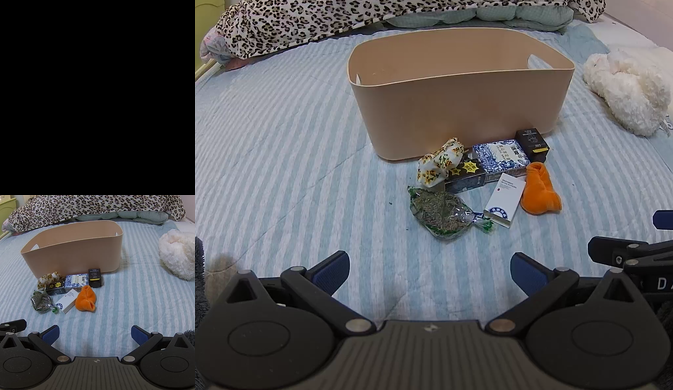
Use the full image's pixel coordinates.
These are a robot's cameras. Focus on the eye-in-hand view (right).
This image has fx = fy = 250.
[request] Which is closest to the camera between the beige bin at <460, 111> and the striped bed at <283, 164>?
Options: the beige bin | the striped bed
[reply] the beige bin
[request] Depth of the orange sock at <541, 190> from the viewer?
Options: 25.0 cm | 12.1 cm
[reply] 25.0 cm
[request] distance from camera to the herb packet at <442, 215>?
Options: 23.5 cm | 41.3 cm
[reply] 23.5 cm
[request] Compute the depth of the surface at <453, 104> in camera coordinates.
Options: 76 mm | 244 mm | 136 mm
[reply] 244 mm
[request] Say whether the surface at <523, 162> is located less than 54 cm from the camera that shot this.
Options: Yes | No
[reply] Yes
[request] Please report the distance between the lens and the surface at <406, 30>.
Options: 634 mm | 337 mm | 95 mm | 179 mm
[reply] 634 mm
